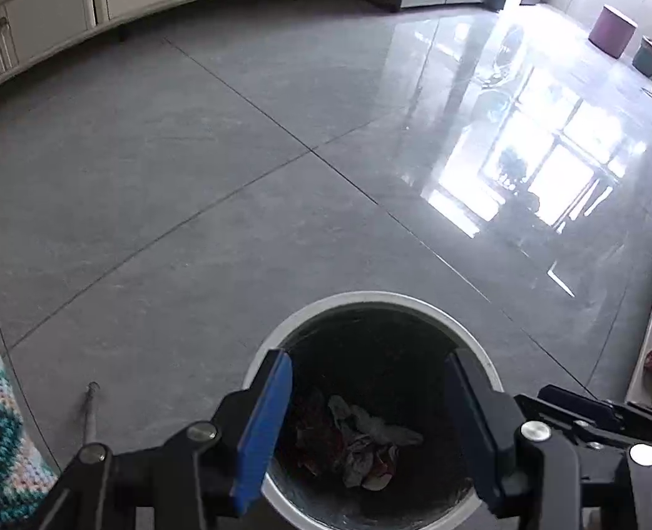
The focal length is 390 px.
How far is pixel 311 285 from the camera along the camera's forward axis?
679 millimetres

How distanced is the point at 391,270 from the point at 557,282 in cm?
39.6

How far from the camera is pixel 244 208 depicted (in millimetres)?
755

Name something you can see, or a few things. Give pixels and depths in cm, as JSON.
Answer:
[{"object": "trash", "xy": [358, 447], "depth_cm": 45.5}]

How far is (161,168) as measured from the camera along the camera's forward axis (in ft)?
2.610

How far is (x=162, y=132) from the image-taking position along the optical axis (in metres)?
0.859

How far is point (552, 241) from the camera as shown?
817 mm

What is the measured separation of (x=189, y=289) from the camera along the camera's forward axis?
2.122 ft

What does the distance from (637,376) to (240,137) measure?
3.188 feet

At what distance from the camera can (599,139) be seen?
116.3 centimetres

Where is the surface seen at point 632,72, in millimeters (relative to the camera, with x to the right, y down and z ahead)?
(2302, -1486, 1956)

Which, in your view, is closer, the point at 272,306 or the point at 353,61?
the point at 272,306

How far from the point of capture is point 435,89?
112.2 centimetres

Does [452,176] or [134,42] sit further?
[134,42]

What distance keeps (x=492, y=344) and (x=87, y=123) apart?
112.3 centimetres

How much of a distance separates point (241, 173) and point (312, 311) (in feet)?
1.769

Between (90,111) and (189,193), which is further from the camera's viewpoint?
(90,111)

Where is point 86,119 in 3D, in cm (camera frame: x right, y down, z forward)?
(-68.1, -39.4, 86.8)
